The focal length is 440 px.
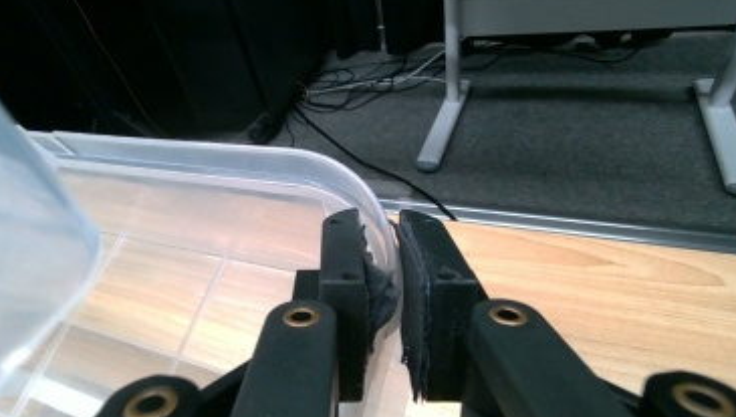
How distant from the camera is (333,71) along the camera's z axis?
1946 millimetres

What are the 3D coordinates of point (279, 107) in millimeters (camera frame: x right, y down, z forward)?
(-334, -377, 1632)

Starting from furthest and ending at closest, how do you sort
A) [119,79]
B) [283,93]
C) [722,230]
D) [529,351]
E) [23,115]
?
[283,93]
[119,79]
[23,115]
[722,230]
[529,351]

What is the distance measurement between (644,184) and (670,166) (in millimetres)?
110

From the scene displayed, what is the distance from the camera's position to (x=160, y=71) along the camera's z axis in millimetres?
1426

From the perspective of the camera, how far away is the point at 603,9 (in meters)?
1.283

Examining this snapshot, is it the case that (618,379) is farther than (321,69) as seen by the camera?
No

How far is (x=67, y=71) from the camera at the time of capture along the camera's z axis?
1.186 metres

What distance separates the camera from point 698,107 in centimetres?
139.4

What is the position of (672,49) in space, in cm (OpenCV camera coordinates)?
(110.2, -57.8, 165.2)

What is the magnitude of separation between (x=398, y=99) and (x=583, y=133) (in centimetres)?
65.7

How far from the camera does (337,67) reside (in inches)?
77.64

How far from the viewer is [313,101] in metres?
1.793

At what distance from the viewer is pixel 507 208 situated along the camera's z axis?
47.90 inches

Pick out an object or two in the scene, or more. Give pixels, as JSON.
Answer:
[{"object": "thin wall", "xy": [382, 240]}]

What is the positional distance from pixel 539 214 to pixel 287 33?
1094 millimetres

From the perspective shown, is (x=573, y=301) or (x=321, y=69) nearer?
(x=573, y=301)

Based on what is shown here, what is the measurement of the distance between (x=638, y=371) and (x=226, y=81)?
1481 mm
